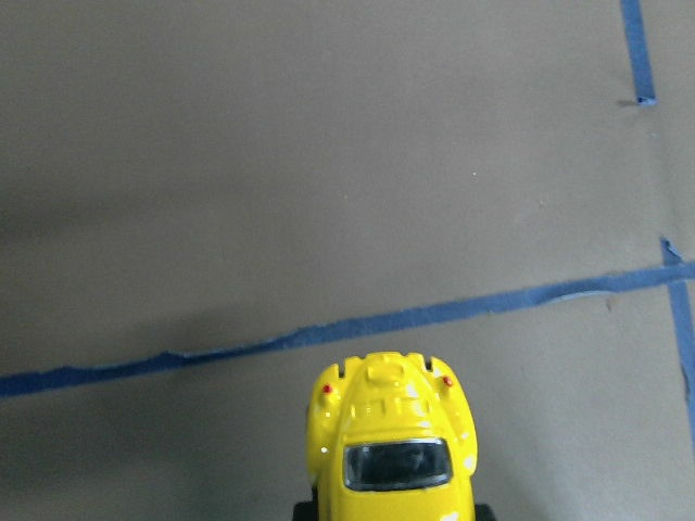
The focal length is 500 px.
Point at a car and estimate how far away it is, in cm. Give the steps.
Position in the image: (392, 442)
Edge pixels: (307, 436), (476, 436)
Size in pixels = 476 - 307 = 169 px
Physical size ≈ 4.7 cm
Depth = focal length · physical size / size in pixels = 500 · 4.7 / 169 = 13.9 cm
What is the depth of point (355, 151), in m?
0.242
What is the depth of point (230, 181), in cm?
23.7
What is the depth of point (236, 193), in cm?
23.7
